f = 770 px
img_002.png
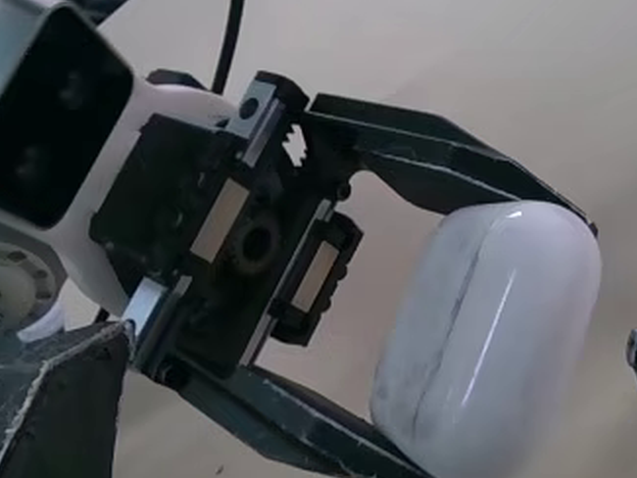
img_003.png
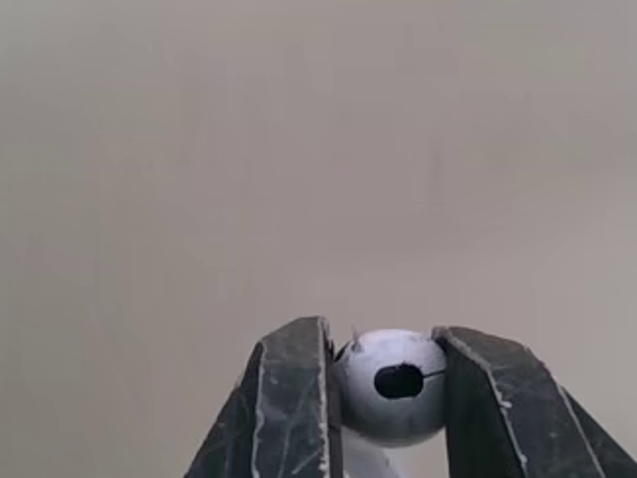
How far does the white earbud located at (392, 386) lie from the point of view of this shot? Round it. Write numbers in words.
Nine centimetres
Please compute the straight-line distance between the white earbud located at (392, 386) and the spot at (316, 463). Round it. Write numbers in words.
Three centimetres
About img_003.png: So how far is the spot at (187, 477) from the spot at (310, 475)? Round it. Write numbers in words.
One centimetre
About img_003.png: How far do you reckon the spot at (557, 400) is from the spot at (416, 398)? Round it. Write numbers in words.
Two centimetres
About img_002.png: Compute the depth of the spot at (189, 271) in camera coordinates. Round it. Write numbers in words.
Seventeen centimetres
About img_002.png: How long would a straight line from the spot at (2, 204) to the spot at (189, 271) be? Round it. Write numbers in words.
Four centimetres
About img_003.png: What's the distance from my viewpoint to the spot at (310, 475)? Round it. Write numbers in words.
Six centimetres
